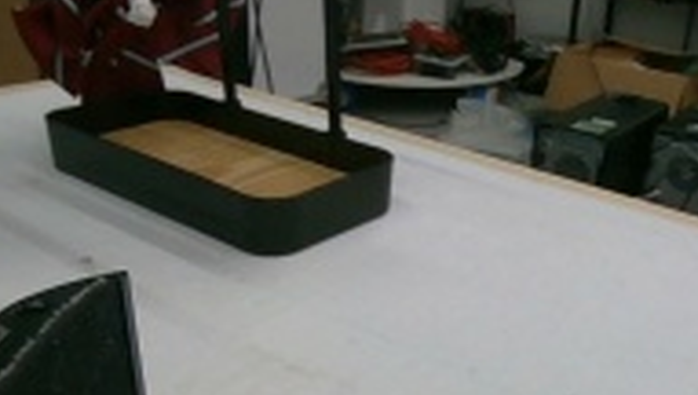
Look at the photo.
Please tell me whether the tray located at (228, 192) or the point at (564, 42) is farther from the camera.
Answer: the point at (564, 42)
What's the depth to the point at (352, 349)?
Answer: 306 millimeters
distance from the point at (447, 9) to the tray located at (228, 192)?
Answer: 3295 millimeters
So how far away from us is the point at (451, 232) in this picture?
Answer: 411 millimeters
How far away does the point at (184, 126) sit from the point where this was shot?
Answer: 542 millimeters
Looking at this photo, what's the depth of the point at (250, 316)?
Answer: 330 millimeters
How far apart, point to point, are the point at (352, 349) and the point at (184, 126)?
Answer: 280 millimeters
